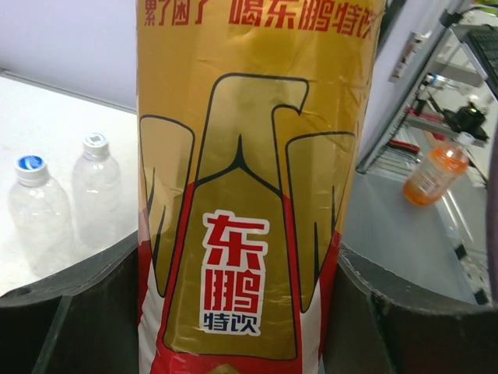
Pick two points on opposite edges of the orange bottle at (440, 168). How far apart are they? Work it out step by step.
True size: about 8.4 cm
Endpoints: (427, 156), (454, 181)
Apparent size = sqrt((454 - 427)^2 + (181 - 156)^2) = 37 px
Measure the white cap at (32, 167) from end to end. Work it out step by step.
True size: about 3.5 cm
Endpoints: (32, 155), (32, 186)
Apparent size = 186 - 155 = 31 px
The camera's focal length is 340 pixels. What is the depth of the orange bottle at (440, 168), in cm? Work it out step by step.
Depth = focal length * true size / apparent size = 340 * 8.4 / 37 = 77.2 cm
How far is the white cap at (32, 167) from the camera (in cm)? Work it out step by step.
Depth = focal length * true size / apparent size = 340 * 3.5 / 31 = 38.4 cm
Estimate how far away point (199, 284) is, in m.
0.081
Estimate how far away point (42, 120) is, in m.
0.740
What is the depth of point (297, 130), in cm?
7.6
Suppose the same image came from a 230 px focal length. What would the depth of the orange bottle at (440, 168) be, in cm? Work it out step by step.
Depth = focal length * true size / apparent size = 230 * 8.4 / 37 = 52.2 cm
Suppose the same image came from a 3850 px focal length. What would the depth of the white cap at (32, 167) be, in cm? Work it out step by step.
Depth = focal length * true size / apparent size = 3850 * 3.5 / 31 = 434.7 cm
